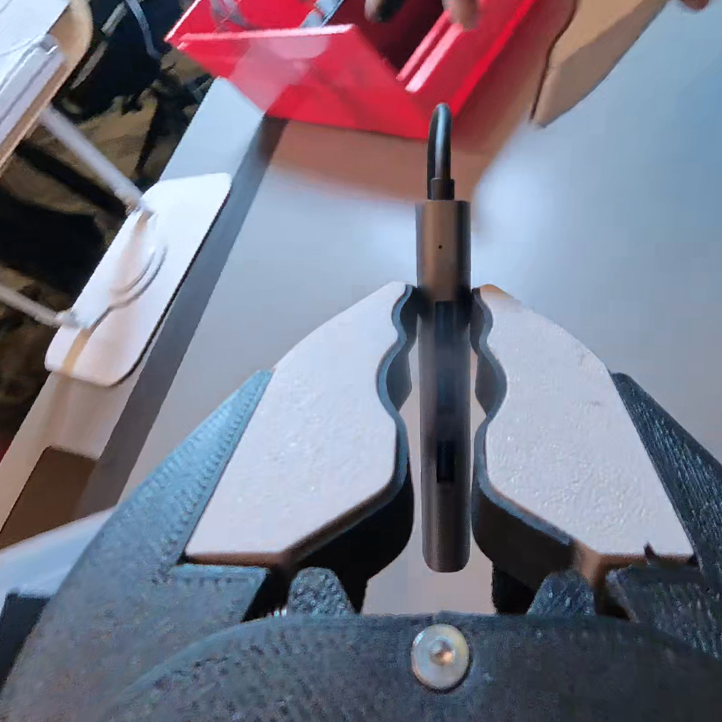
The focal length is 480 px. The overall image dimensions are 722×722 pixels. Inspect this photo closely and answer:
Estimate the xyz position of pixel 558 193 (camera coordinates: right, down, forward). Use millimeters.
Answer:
(121, -102, 268)

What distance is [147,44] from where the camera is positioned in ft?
6.707

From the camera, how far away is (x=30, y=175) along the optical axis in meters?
2.469

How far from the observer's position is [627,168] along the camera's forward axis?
246 mm

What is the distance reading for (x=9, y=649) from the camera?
0.268m

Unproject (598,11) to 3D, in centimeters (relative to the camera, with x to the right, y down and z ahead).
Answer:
(7.2, -10.6, 12.8)

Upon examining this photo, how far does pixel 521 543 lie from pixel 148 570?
49 mm

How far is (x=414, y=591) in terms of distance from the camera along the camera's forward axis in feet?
0.773

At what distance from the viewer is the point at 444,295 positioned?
0.127m

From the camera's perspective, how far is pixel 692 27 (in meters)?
0.253

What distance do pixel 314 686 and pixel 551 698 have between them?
23 mm

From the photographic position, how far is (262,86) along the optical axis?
44.2 cm

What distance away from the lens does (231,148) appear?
536 mm

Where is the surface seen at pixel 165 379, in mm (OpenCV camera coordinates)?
(-149, 12, 427)

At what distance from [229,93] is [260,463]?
63.5 centimetres

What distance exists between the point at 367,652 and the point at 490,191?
29.8 cm
